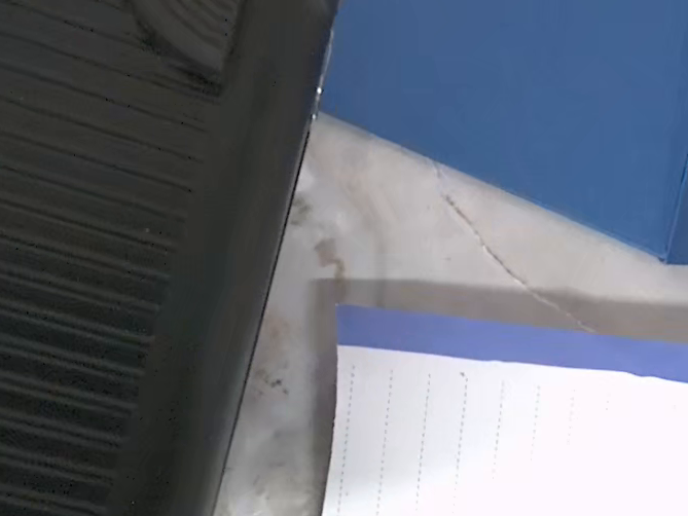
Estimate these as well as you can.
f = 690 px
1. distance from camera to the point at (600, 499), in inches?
6.8 inches
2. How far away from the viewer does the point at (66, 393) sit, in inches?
4.1 inches
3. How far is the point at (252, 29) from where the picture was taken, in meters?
0.124 meters
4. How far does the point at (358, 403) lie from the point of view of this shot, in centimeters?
17.1 centimeters
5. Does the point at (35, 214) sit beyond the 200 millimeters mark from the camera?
Nope
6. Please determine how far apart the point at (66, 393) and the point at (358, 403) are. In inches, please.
3.2 inches
